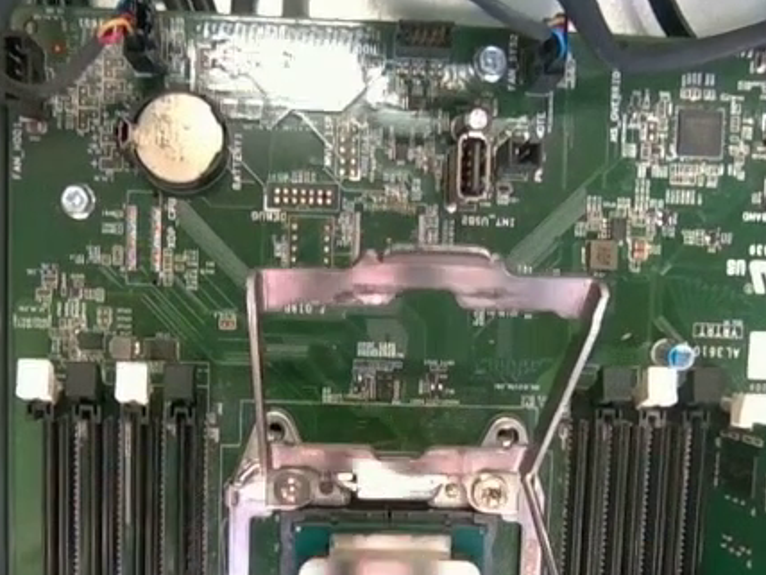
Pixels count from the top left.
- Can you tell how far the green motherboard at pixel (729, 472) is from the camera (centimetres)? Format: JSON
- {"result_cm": 16.3}
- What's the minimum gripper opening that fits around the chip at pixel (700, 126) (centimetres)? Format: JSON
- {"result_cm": 1.2}
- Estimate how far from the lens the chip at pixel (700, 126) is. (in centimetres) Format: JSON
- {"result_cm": 17.1}
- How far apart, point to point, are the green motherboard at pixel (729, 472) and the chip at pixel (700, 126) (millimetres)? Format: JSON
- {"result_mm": 83}
